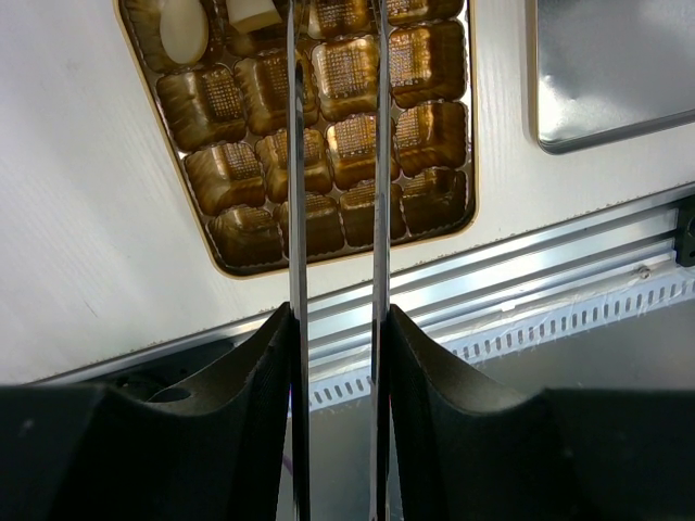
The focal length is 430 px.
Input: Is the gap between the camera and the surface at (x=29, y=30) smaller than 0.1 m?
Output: nope
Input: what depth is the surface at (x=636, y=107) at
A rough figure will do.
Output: ~0.32 m
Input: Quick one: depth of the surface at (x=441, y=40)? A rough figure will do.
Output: ~0.25 m
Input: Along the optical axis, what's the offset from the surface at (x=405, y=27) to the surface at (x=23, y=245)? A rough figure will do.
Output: ~0.08 m
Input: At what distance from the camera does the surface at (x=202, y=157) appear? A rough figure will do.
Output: ~0.26 m
